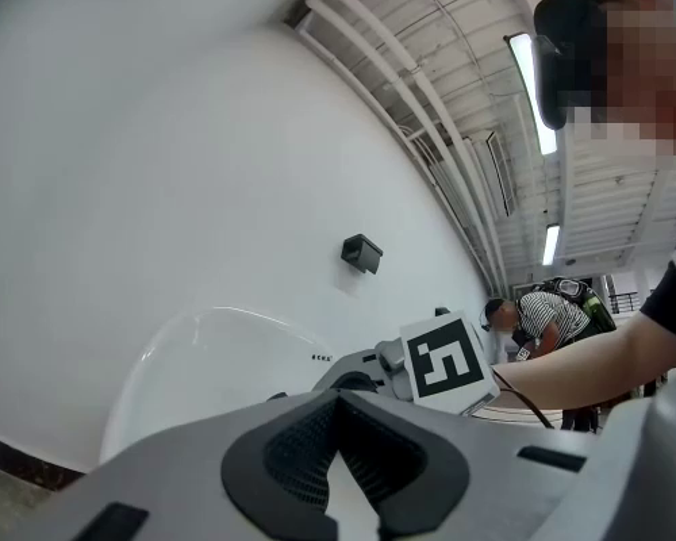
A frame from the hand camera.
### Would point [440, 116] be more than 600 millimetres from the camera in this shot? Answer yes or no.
Yes.

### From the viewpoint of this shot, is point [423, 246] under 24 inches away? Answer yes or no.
No.

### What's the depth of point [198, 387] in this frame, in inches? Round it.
9

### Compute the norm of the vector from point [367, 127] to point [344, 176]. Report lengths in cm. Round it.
68

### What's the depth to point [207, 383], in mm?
240

